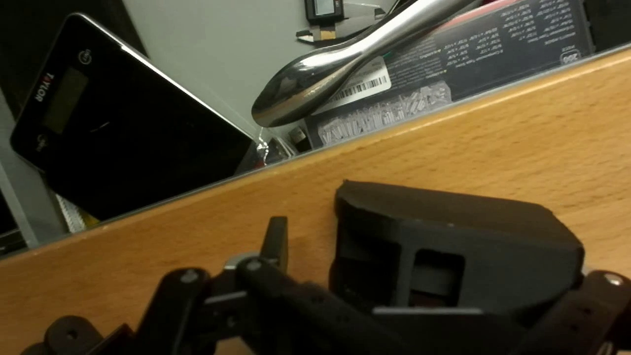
depth to the point at (297, 132): 29.6 centimetres.
depth to the point at (478, 201): 14.8 centimetres.
depth to the black scale located at (148, 123): 31.2 centimetres.
depth to the point at (11, 42): 32.9 centimetres.
depth to the point at (20, 166): 34.4 centimetres.
depth to the point at (571, 82): 14.5 centimetres.
the point at (18, 69) distance from viewpoint: 33.4 centimetres.
